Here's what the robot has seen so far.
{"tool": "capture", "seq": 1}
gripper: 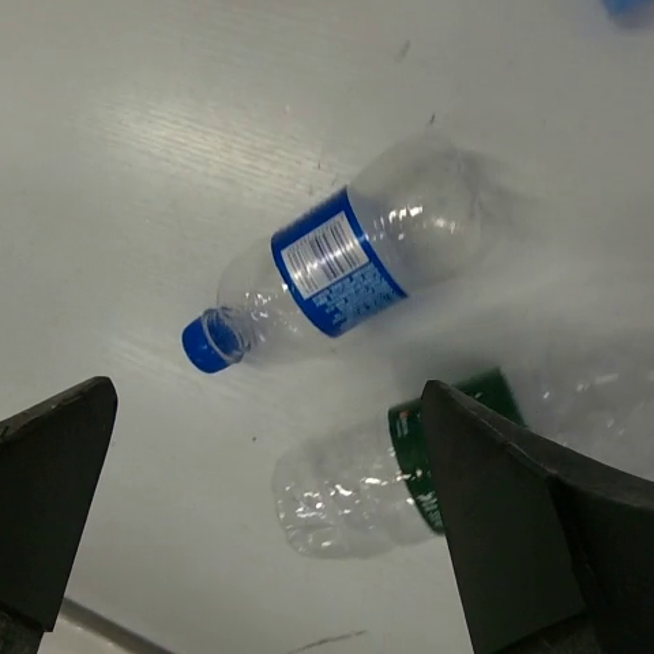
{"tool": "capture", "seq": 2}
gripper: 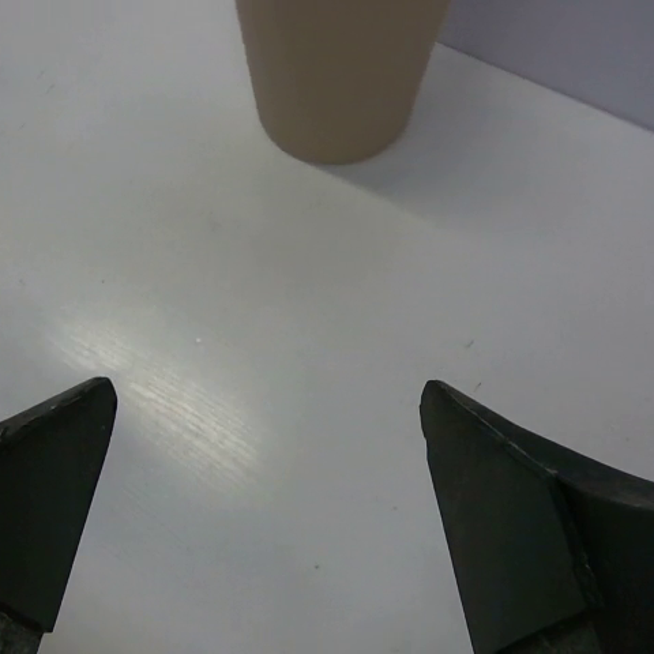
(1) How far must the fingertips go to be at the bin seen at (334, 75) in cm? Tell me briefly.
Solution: About 33.4 centimeters from the bin seen at (334, 75).
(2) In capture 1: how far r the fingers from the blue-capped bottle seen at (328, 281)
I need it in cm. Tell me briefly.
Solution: 8.8 centimeters away.
